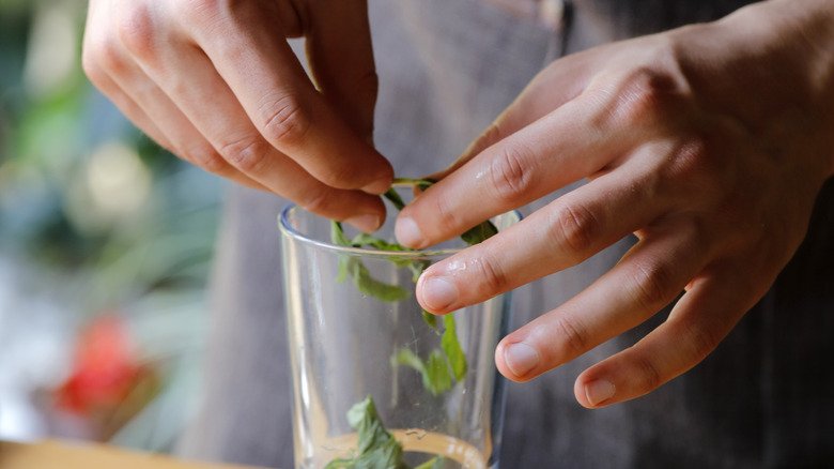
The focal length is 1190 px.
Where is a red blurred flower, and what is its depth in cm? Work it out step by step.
Pixel: (101, 368)
Edge pixels: (81, 412), (122, 319)
Size in the image = √((122 - 81)² + (412 - 319)²) = 102 px
Actual size ≈ 9.5 cm
Distance from the camera = focal length · actual size / size in the image = 1190 · 9.5 / 102 = 110.8 cm
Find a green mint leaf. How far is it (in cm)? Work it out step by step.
Pixel: (363, 271)
Edge pixels: (330, 225), (391, 301)
Size in the image = √((391 - 330)² + (301 - 225)²) = 97 px
Actual size ≈ 3.1 cm
Distance from the camera = focal length · actual size / size in the image = 1190 · 3.1 / 97 = 38.0 cm
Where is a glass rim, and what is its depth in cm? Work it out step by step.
Pixel: (361, 250)
Edge pixels: (282, 232), (518, 222)
Size in the image = √((518 - 282)² + (232 - 222)²) = 236 px
Actual size ≈ 7.9 cm
Distance from the camera = focal length · actual size / size in the image = 1190 · 7.9 / 236 = 39.8 cm
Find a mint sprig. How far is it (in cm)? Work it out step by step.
Pixel: (399, 293)
Edge pixels: (384, 195), (448, 388)
Size in the image = √((448 - 384)² + (388 - 195)²) = 203 px
Actual size ≈ 6.7 cm
Distance from the camera = focal length · actual size / size in the image = 1190 · 6.7 / 203 = 39.3 cm
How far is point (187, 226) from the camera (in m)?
1.191
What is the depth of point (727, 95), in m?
0.428
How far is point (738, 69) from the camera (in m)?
0.437
